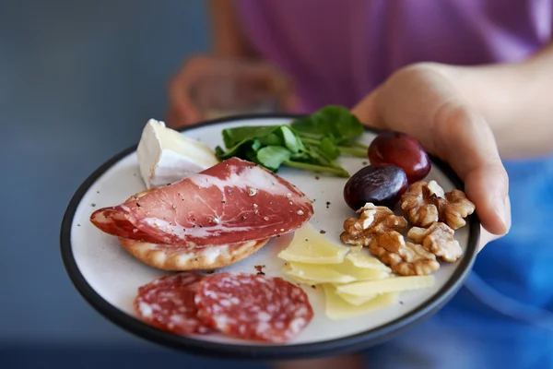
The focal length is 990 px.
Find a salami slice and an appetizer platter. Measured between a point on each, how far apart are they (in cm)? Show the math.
Salami slice: pixel (253, 306), depth ≈ 43.3 cm
Appetizer platter: pixel (271, 235), depth ≈ 46.9 cm
Offset across the image ≈ 3.0 cm
Depth offset = 46.9 − 43.3 = 3.6 cm
Total distance = √(offset across the image² + depth offset²) = √(3.0² + 3.6²) = 4.7 cm
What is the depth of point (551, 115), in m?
0.64
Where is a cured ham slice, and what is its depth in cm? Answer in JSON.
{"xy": [210, 209], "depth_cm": 48.2}
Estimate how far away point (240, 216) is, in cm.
48.3
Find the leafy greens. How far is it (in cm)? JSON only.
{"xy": [298, 142], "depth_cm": 54.0}
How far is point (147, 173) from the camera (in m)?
0.52
